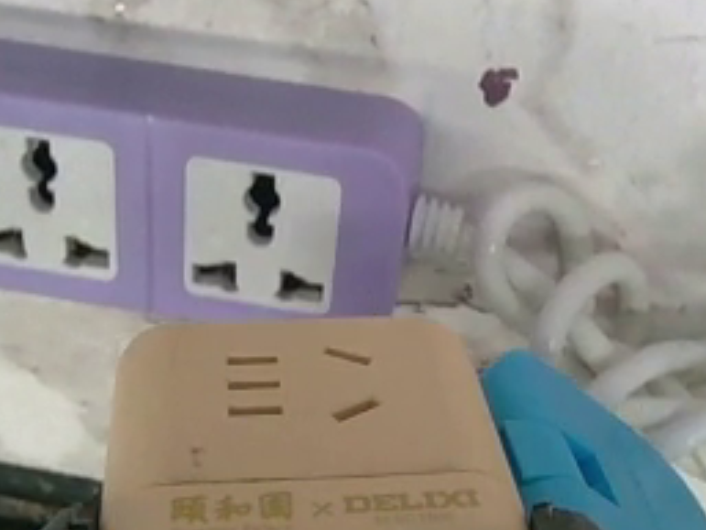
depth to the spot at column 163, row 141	9.2 in
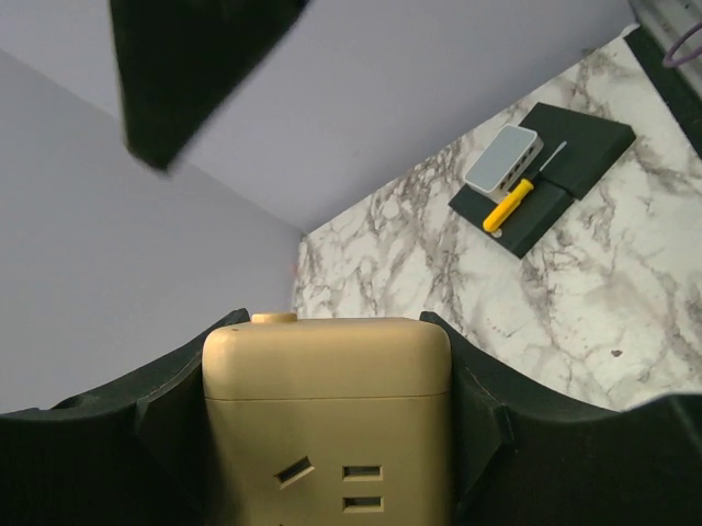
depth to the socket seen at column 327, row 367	3.6 in
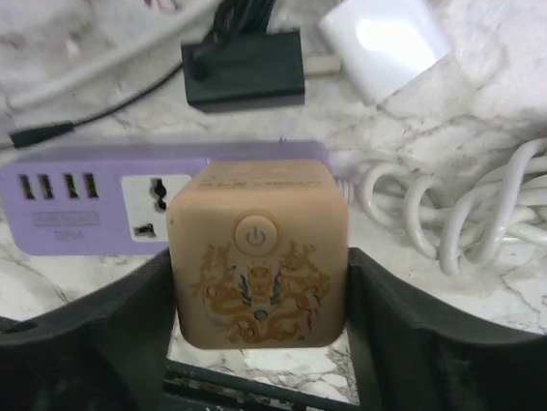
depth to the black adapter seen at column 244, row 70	5.9 in
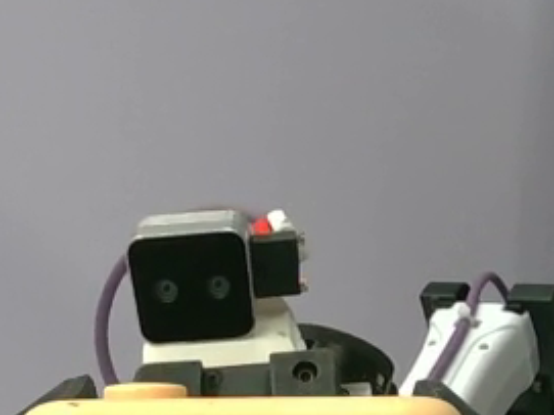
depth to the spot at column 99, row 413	3.6 in
